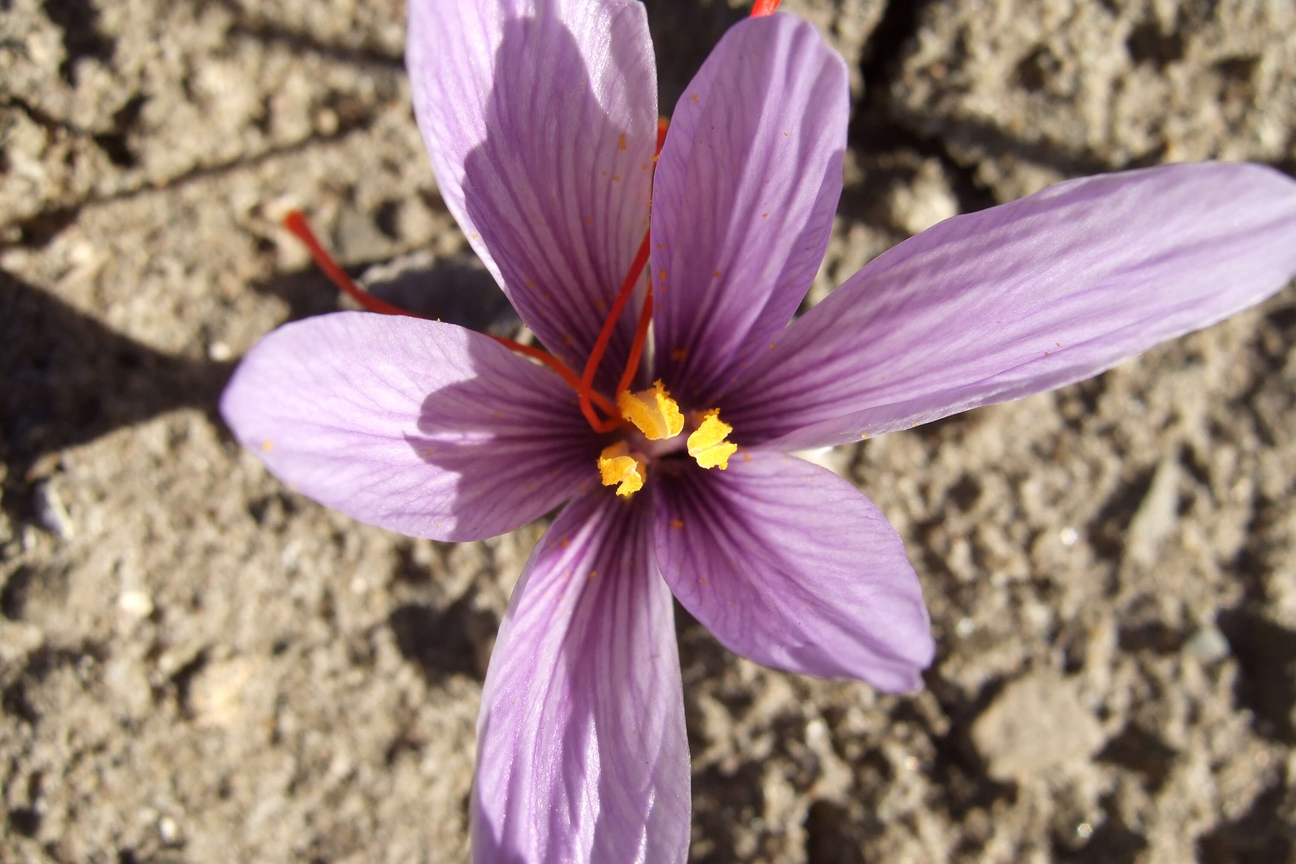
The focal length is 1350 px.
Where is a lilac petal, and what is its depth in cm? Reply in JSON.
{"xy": [745, 197], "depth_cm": 9.6}
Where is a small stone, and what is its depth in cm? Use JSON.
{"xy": [1034, 728], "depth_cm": 13.5}
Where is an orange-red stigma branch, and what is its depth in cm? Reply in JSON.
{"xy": [388, 308], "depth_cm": 12.2}
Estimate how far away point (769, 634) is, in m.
0.093
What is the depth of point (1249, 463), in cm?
14.0
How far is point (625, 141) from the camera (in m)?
0.097
